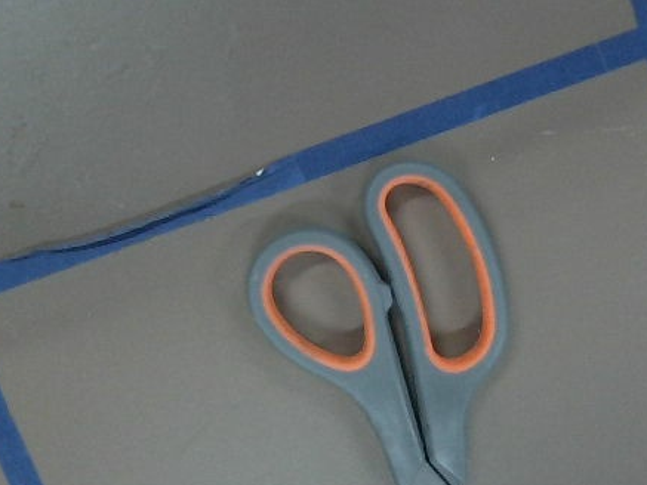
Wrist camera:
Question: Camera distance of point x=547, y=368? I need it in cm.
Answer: 22.2 centimetres

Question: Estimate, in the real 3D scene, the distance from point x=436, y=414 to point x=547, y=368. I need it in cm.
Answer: 4.2 centimetres

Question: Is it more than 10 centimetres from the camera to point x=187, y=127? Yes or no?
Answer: yes

